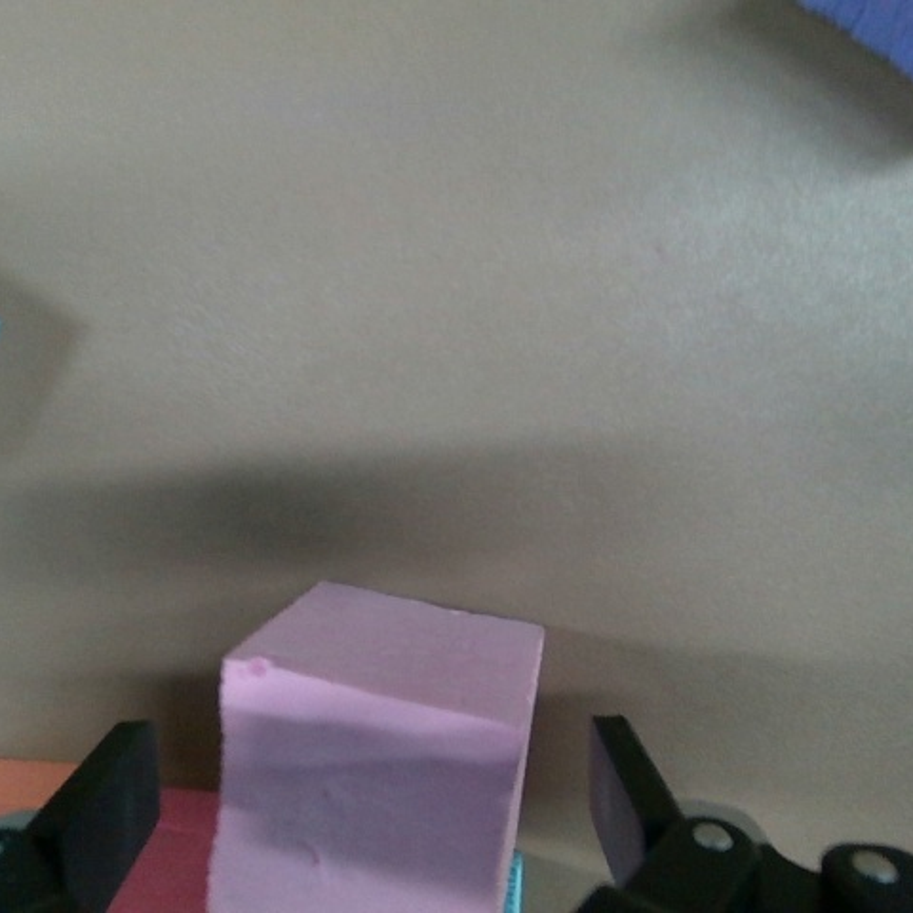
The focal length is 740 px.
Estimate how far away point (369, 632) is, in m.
0.172
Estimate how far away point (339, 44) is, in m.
0.191
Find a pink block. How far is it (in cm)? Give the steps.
Pixel: (377, 712)
Endpoints: (225, 745), (523, 764)
Apparent size = √((523 − 225)² + (764 − 745)²) = 299 px
Actual size ≈ 6.0 cm
Distance = focal length × actual size ÷ apparent size = 740 × 6.0 ÷ 299 = 14.8 cm
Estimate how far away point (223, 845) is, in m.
0.151
